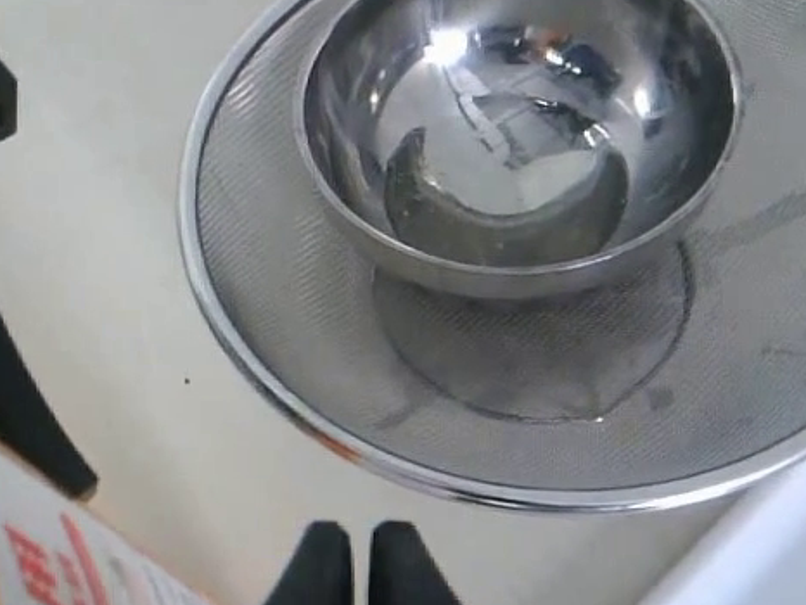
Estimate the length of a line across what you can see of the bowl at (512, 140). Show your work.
True size ≈ 13.3 cm
Edge pixels: (296, 138), (734, 138)
Apparent size = 734 - 296 = 438 px
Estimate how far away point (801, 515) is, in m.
0.257
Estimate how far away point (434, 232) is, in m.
0.285
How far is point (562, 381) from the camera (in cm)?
28.2
